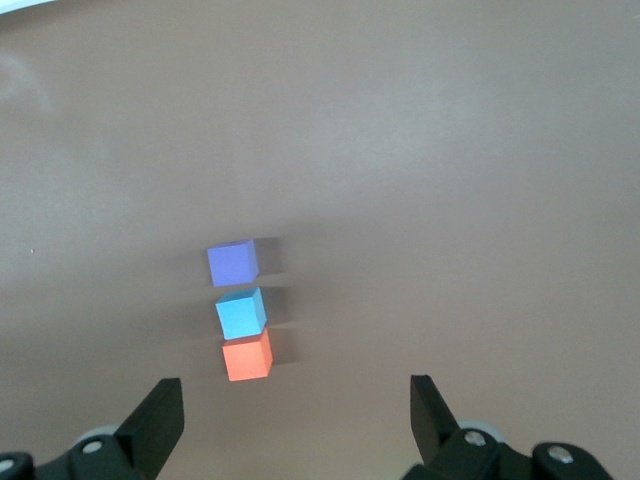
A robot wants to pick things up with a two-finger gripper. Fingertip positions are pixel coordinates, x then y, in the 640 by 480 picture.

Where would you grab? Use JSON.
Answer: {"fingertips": [[221, 335], [270, 329]]}

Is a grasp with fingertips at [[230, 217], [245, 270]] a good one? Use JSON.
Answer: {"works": false, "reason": "finger_hits_object"}

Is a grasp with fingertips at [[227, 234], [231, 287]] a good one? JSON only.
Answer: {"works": true}

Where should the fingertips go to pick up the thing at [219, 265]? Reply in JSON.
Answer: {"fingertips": [[232, 234], [237, 287]]}

